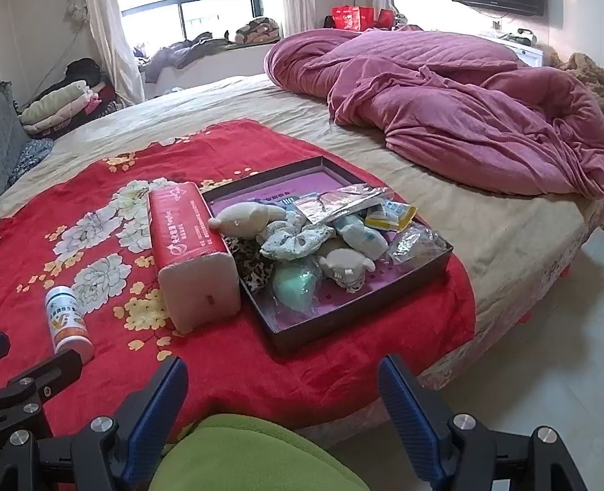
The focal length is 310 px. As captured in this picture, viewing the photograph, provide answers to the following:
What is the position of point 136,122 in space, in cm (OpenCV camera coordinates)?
(-72.4, -57.1, 118.5)

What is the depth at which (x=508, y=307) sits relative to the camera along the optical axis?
385 millimetres

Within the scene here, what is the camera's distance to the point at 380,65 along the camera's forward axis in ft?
2.511

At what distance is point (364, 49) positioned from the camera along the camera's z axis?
0.879 m

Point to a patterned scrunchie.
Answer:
[293,237]

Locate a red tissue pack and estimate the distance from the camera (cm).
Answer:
(186, 236), 29.7 cm

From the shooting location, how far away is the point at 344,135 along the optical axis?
0.744 meters

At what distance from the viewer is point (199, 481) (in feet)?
0.500

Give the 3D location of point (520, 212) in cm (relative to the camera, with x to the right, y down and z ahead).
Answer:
(37.6, -6.6, 44.3)

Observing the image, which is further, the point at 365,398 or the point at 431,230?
the point at 431,230

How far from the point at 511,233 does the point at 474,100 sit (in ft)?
1.002

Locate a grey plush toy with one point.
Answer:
(248, 221)

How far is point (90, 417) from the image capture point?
0.212 meters

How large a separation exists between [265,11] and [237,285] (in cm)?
397.1

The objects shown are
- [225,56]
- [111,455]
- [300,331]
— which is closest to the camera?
[111,455]

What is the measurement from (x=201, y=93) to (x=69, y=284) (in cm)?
143.3

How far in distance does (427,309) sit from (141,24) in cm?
372.0

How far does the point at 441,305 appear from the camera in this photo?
1.043ft

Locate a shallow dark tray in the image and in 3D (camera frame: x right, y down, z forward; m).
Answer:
[365, 306], at (0.061, 0.058, 0.293)

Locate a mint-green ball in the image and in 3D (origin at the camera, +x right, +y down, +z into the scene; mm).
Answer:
[296, 279], at (-5, 31, 293)

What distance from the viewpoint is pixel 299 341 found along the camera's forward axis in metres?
0.276

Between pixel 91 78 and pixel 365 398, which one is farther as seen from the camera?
pixel 91 78
